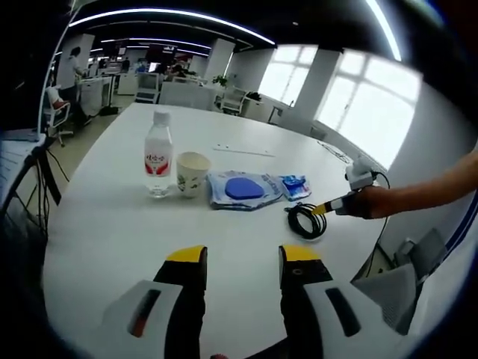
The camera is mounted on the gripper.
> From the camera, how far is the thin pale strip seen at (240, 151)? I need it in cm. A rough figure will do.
62
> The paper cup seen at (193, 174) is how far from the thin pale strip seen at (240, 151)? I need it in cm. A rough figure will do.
35
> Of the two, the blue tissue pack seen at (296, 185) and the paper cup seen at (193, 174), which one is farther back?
blue tissue pack
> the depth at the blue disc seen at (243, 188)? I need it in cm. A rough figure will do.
40
